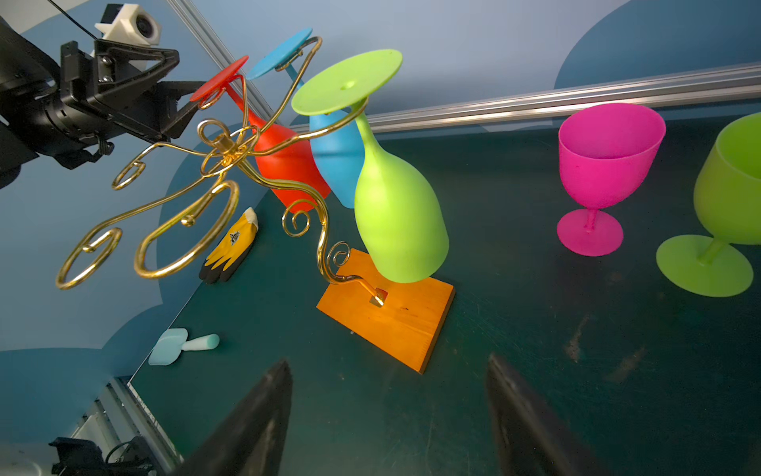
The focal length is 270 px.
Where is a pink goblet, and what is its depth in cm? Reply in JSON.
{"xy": [611, 136], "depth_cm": 30.3}
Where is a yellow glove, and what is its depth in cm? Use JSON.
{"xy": [231, 252], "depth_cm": 68.2}
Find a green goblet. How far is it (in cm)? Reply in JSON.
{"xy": [698, 261], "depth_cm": 30.9}
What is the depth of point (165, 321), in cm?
70.4
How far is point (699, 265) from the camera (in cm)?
30.7
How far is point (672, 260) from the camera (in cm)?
32.1
